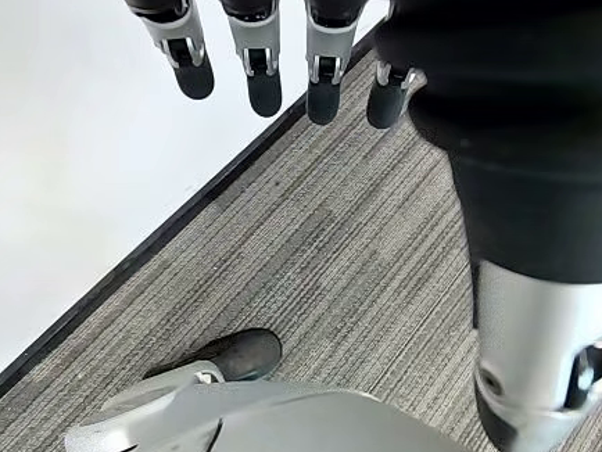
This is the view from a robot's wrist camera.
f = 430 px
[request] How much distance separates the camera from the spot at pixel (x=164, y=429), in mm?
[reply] 232 millimeters
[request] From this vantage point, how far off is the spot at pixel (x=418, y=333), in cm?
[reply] 64.6 centimeters
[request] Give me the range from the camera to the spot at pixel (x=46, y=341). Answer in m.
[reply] 0.529 meters
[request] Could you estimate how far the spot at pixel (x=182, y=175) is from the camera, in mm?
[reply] 530 millimeters
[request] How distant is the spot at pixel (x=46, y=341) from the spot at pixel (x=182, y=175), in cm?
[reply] 26.1 centimeters
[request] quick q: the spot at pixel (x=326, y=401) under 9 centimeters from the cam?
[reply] no
